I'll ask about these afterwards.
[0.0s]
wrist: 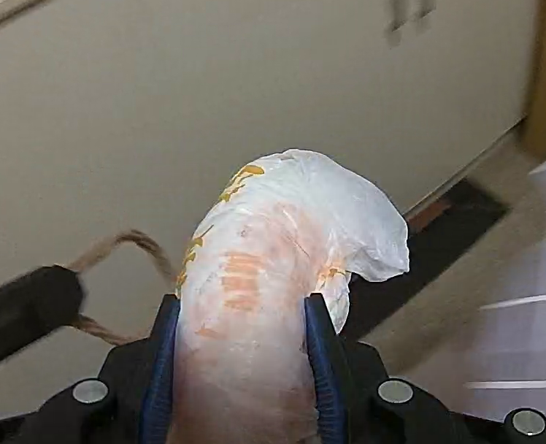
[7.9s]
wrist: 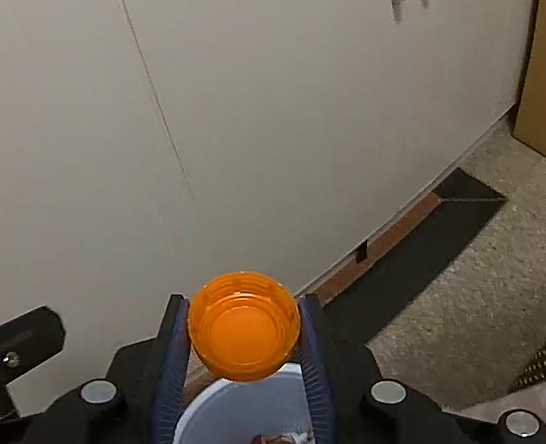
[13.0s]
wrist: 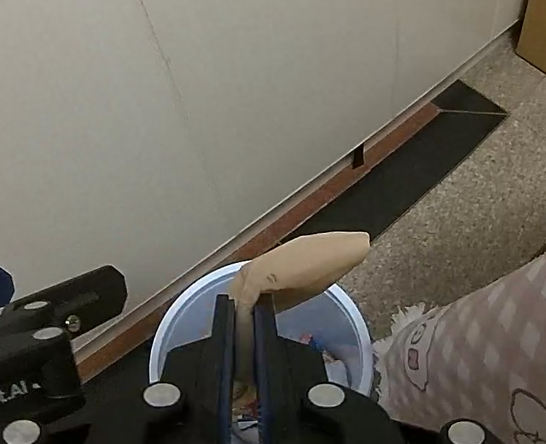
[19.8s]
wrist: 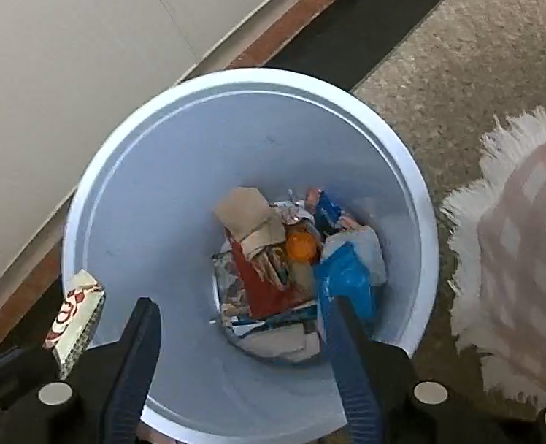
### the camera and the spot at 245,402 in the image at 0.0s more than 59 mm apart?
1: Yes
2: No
1

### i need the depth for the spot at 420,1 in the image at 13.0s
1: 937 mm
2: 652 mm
2

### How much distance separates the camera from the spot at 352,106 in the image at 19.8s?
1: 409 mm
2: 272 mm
2

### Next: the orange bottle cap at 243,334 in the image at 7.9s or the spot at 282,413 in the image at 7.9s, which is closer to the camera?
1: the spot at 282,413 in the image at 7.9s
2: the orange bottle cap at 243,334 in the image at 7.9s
2

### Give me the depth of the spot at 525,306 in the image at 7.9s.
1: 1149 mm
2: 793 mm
2

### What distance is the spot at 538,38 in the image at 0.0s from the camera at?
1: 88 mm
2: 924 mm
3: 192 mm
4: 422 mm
2

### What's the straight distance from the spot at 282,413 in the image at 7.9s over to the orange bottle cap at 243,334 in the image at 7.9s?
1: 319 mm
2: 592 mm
2

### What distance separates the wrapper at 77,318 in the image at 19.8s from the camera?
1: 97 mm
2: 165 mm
2

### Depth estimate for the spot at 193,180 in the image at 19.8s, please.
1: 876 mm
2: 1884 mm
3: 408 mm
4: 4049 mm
3

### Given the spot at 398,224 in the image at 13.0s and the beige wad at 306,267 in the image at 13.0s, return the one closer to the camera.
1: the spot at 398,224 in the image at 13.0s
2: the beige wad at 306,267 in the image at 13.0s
2

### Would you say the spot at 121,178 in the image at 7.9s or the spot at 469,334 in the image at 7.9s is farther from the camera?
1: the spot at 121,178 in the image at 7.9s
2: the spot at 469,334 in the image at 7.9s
2

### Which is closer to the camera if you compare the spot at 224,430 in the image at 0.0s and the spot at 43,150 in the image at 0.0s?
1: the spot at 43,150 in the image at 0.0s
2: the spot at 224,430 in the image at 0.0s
2

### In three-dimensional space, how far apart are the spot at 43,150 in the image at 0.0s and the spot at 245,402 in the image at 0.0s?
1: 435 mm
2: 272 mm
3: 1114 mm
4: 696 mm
1

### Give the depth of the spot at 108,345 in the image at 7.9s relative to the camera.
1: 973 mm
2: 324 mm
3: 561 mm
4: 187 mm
3

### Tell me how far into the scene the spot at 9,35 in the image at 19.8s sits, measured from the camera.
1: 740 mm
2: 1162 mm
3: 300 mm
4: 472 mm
3

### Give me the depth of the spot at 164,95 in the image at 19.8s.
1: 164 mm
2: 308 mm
2

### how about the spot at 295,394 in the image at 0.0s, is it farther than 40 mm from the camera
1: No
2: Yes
2

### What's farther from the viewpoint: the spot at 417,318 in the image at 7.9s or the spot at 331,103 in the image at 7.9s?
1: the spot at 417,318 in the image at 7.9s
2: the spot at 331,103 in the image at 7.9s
1

